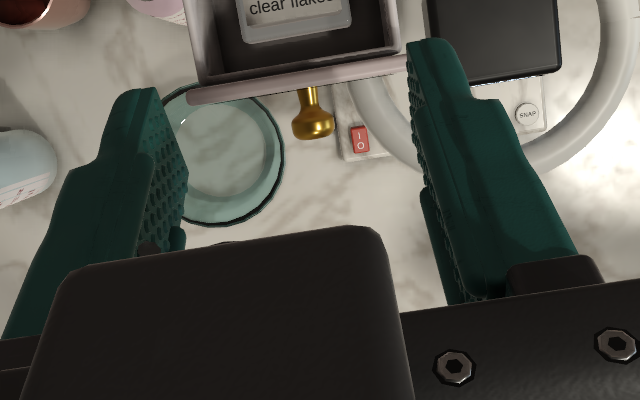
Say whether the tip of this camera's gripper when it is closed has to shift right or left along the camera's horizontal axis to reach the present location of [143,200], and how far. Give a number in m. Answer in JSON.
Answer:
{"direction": "left", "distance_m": 0.027}

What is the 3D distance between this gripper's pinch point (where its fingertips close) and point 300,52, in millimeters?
96

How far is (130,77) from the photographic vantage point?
608 mm

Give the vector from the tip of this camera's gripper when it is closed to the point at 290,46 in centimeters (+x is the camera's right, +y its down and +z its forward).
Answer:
(-0.4, -3.9, 8.8)

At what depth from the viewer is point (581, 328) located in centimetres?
6.9

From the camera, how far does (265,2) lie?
22.9 centimetres

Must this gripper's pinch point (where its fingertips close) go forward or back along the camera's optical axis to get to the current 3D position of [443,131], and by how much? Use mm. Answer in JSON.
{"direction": "back", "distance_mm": 39}

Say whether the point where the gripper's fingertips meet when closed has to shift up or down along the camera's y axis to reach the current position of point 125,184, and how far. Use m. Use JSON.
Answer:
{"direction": "down", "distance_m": 0.019}

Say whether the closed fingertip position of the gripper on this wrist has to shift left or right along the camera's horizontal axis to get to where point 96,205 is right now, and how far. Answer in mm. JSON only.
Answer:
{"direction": "left", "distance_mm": 35}

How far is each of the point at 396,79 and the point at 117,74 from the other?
0.899 feet

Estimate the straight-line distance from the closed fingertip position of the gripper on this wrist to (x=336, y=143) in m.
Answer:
0.46

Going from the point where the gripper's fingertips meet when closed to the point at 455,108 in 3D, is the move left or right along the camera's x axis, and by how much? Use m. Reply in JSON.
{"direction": "right", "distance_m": 0.034}

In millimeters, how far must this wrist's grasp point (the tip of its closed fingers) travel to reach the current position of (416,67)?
36

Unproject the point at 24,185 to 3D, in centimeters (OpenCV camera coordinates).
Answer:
(-27.1, -1.3, 56.4)

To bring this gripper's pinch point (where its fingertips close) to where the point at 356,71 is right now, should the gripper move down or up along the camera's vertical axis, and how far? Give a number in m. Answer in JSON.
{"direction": "up", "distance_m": 0.019}

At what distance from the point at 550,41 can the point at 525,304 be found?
0.30 metres

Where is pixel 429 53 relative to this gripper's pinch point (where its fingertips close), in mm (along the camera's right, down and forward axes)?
(32, -10, -18)

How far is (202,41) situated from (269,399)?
0.19m

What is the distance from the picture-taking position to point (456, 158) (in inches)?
4.35

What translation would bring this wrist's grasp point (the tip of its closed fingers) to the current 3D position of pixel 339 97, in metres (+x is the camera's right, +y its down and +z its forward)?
(0.026, -0.076, 0.433)
